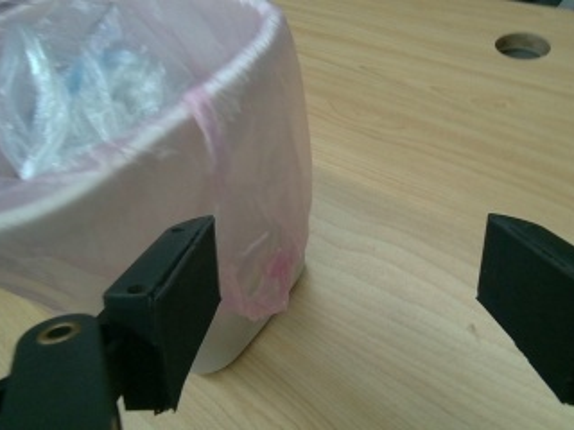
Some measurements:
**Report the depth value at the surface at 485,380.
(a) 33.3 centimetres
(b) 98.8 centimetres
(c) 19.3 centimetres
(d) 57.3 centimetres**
c

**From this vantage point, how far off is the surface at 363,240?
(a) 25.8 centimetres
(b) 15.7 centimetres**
a

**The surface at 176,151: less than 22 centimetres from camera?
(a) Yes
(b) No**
a

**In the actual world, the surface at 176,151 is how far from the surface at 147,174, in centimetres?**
1.2 centimetres.

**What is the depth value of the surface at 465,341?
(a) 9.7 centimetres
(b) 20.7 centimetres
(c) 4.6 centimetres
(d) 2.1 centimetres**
b

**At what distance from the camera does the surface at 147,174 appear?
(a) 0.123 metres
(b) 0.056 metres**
a

